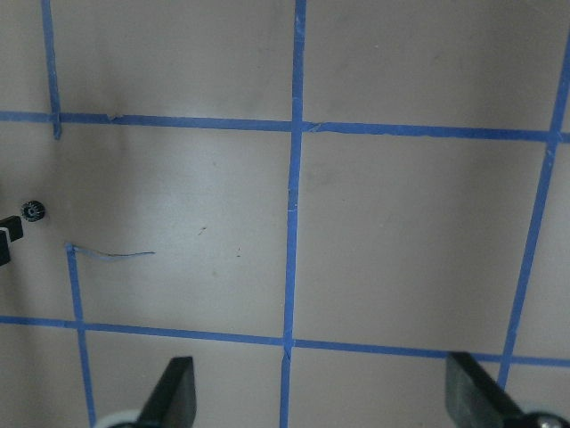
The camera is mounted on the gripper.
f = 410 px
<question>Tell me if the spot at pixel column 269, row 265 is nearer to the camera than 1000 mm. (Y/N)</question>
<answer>Y</answer>
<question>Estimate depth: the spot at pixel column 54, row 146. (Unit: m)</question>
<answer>Approximately 0.432 m</answer>
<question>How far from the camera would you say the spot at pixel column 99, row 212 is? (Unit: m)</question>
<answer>Approximately 0.448 m</answer>
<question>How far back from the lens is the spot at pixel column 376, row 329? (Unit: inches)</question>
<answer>Approximately 17.9 in</answer>
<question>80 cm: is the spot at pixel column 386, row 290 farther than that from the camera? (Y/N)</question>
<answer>N</answer>
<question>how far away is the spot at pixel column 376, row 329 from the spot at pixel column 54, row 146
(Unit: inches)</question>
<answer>Approximately 15.5 in</answer>
